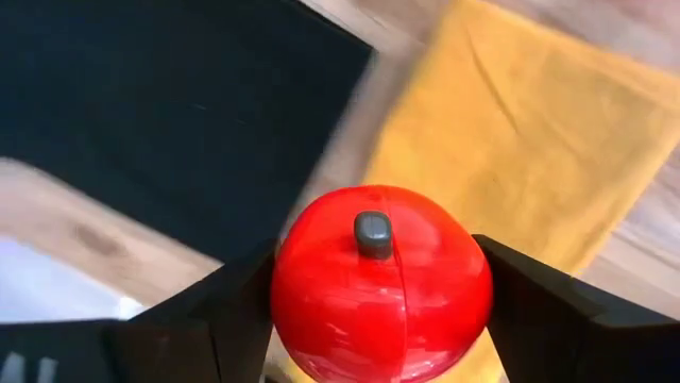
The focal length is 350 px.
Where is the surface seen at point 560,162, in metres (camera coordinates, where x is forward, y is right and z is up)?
(0.154, 0.096, 0.014)

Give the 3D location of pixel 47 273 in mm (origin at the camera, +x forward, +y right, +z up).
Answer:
(235, -206, -56)

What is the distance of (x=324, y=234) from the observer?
0.085 metres

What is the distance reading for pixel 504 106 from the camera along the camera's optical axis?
147mm

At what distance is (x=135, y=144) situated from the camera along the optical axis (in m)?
0.176

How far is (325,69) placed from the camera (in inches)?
5.83

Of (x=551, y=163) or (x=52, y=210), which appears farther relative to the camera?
(x=52, y=210)

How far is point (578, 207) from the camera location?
0.527 ft

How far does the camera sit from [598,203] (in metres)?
0.158

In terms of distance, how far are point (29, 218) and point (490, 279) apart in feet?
0.900

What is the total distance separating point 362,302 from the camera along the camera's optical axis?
0.075 m

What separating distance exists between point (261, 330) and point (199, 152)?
0.114 metres

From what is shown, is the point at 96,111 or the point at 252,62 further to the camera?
the point at 96,111

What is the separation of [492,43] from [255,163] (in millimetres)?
116

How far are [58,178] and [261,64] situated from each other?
139 millimetres

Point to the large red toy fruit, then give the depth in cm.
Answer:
(381,281), 7.6 cm

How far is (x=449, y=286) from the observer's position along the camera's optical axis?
0.078 m

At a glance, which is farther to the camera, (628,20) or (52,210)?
(52,210)
